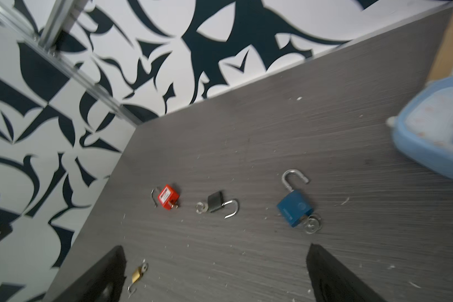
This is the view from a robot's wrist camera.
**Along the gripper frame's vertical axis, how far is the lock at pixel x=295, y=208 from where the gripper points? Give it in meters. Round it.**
down 0.10m

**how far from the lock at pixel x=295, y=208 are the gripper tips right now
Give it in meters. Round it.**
0.20m

